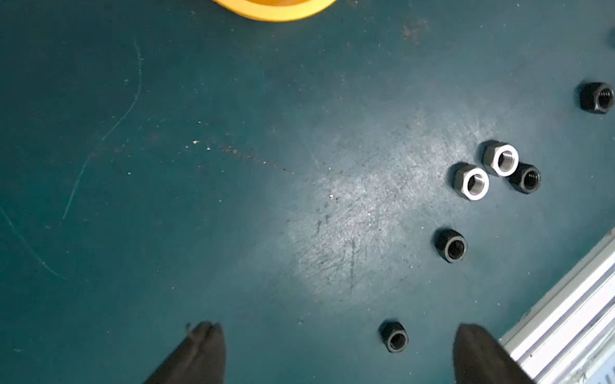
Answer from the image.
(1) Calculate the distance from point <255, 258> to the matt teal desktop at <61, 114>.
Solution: approx. 141mm
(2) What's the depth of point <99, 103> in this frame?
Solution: approx. 213mm
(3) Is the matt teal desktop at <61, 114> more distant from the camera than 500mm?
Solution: no
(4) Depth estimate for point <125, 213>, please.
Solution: approx. 230mm
